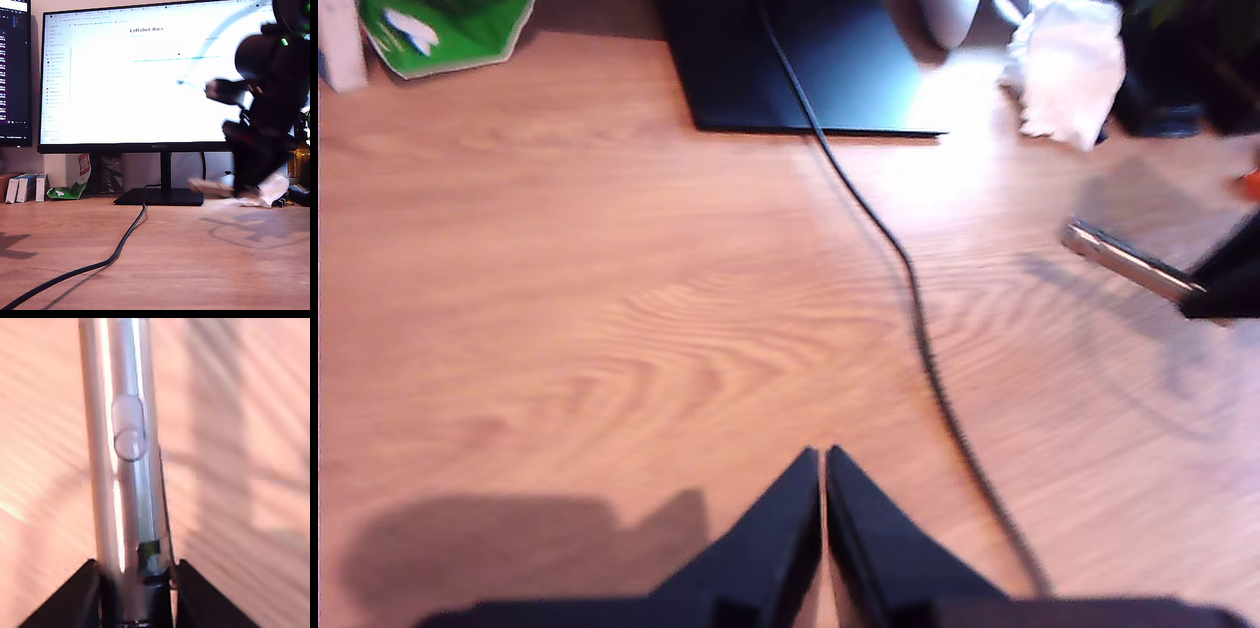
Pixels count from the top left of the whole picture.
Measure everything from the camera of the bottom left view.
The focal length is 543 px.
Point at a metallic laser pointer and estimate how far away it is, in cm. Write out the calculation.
Location: (116, 411)
Opposite edges: (91, 475), (161, 470)
Size in pixels = sqrt((161 - 91)^2 + (475 - 470)^2) = 70 px
Real size: about 1.7 cm
Distance from the camera = focal length * real size / size in pixels = 543 * 1.7 / 70 = 13.2 cm
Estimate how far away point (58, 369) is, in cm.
18.6
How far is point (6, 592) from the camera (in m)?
0.188
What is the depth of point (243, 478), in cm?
17.9
